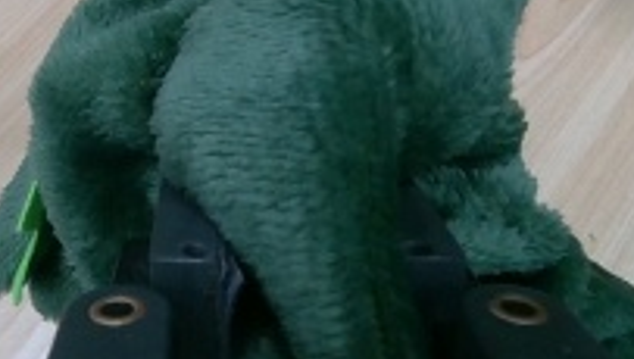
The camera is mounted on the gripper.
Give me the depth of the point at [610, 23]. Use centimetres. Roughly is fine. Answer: Estimated at 34 cm.
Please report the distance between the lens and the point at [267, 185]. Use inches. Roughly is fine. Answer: I'd say 3 in.
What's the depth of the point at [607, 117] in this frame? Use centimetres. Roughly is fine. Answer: 33 cm or so.
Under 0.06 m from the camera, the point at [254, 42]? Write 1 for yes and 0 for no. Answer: 0
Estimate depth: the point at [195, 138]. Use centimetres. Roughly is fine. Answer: About 8 cm from the camera.
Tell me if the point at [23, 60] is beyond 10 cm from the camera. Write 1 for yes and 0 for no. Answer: 1
